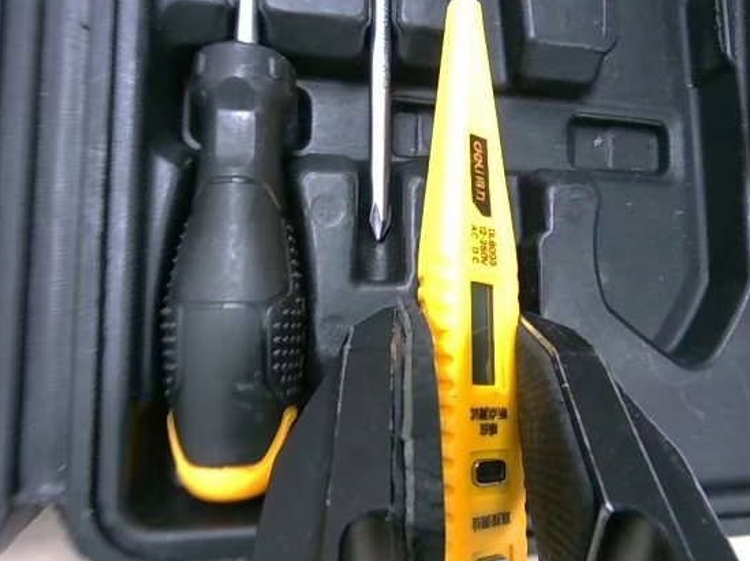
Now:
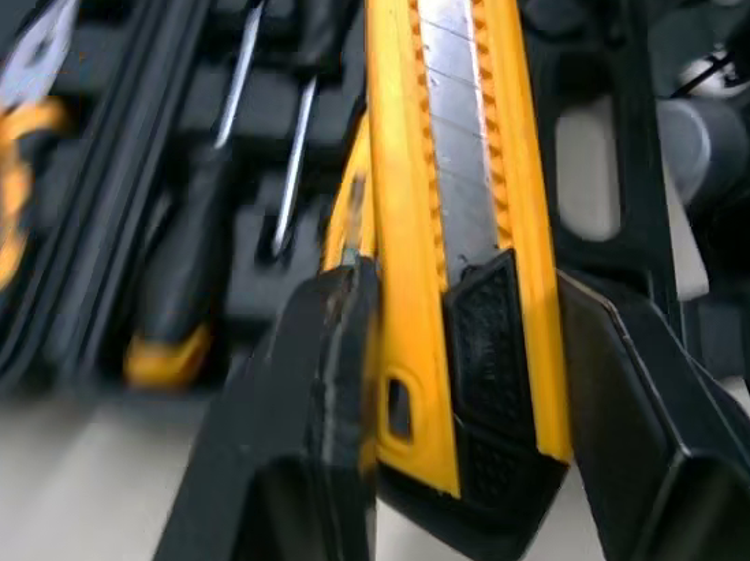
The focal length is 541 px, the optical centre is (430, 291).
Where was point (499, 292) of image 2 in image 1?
moved
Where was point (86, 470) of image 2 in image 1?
out of view
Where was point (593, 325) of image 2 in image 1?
on the gripper
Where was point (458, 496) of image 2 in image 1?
moved
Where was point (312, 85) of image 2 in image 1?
out of view
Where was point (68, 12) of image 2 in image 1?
out of view
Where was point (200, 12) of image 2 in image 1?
out of view
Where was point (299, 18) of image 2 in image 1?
out of view
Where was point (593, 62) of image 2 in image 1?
out of view
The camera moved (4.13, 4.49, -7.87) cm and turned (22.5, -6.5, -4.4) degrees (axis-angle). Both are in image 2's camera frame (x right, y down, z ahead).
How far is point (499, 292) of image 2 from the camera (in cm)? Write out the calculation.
Match in image 1: it moved, so can't triangulate
Depth ≈ 9.3 cm
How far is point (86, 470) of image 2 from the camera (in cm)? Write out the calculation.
Match in image 1: out of view, so can't triangulate
Depth ≈ 15.3 cm
